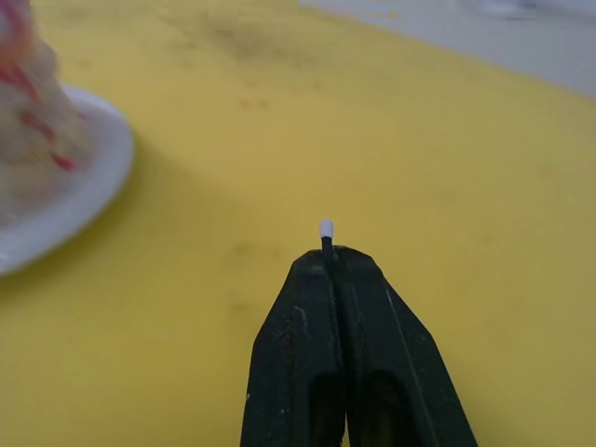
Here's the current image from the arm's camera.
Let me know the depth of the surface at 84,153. 14.3 cm
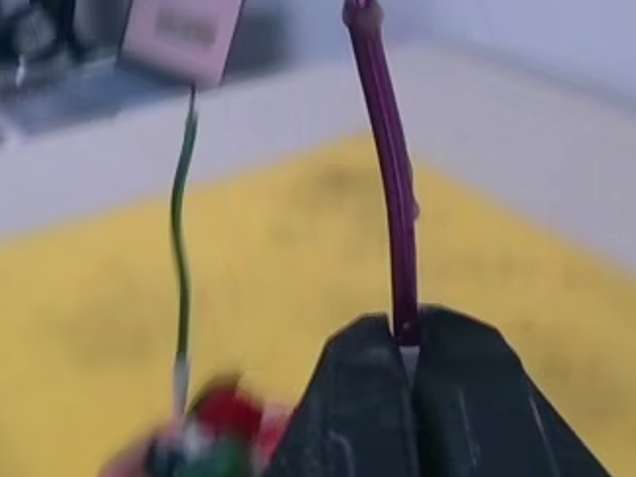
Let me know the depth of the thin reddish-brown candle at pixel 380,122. 9.5 cm
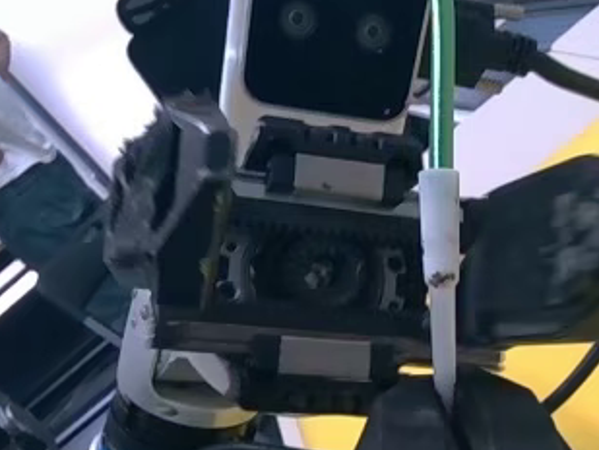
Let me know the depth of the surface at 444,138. 9.7 cm
